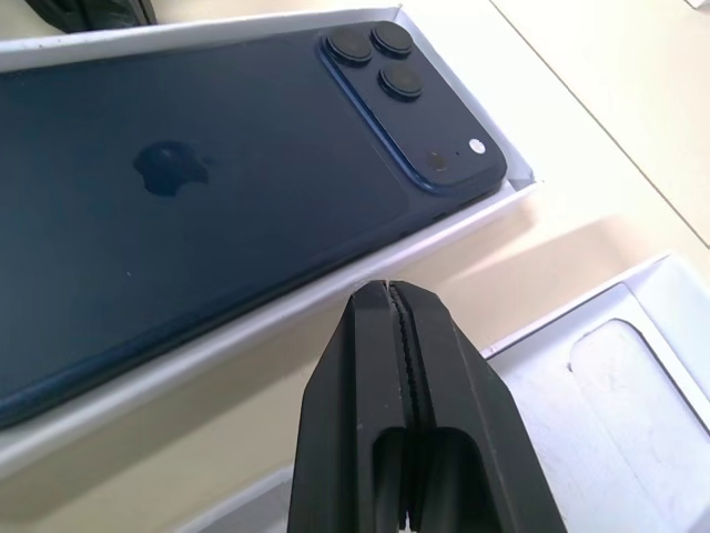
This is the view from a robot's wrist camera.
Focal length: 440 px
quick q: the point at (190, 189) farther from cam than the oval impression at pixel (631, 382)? No
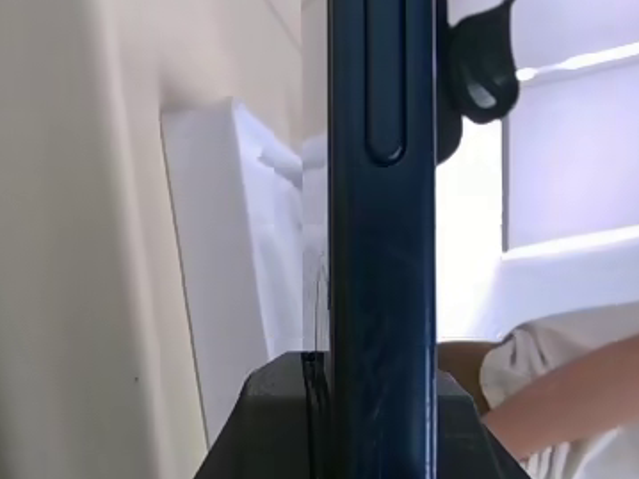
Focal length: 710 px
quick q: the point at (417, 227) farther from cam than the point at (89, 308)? No
